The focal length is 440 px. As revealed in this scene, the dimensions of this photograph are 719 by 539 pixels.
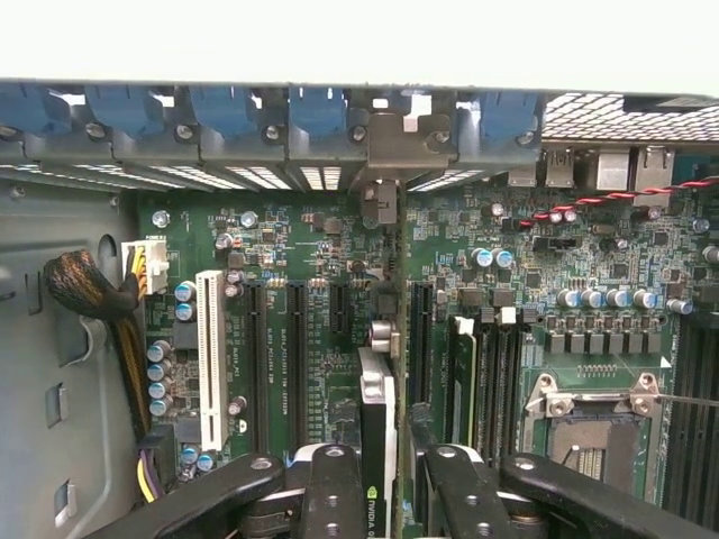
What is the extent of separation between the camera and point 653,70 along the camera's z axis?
67 millimetres

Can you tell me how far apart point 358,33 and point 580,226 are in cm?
19.5

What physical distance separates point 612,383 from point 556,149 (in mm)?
128

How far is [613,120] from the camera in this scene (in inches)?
5.91

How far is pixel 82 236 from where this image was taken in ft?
0.58

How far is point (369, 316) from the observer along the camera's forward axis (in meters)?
0.22

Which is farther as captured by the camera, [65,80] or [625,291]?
[625,291]

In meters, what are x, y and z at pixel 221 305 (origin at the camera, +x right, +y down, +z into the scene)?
(-0.066, 0.015, 0.212)

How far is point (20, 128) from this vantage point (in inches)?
3.71

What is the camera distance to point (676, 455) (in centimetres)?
24.0

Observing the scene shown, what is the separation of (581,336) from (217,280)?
181 millimetres

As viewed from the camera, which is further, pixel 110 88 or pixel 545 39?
pixel 110 88

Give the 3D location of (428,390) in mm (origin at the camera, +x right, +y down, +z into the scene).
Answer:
(36, 59, 225)

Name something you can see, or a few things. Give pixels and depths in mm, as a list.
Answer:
- motherboard (302, 270): 218 mm
- gpu (380, 449): 149 mm

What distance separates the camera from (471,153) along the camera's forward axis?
0.11 metres

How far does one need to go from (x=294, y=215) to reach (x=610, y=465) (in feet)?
0.71

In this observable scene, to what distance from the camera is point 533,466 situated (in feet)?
0.33

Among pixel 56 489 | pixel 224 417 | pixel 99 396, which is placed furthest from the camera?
pixel 224 417
